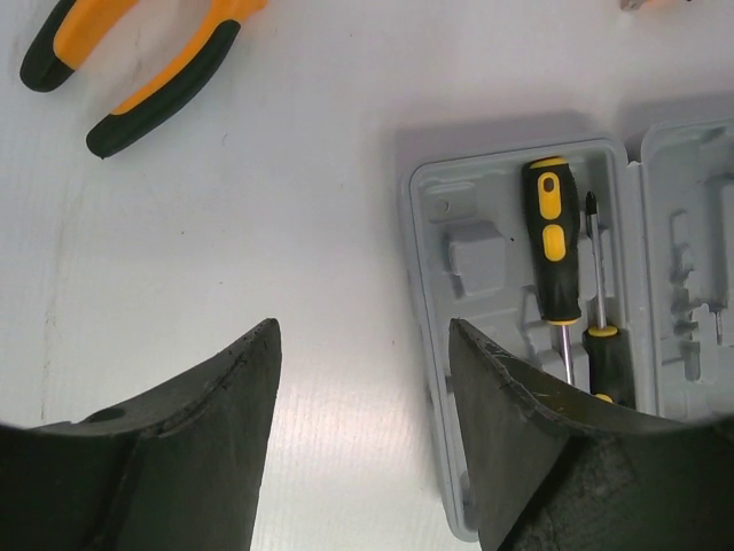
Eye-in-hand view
teleop check: sideways distance from claw to the pliers? In inches, please. Answer in JSON. Count left as positive.
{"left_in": 4.6}

How distant is the screwdriver at (548,184) from the gripper fingertips? In inches, please. Answer in JSON.
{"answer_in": 5.1}

What direction, left or right, puts the gripper in line with the tool case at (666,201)? Answer in JSON.
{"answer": "right"}

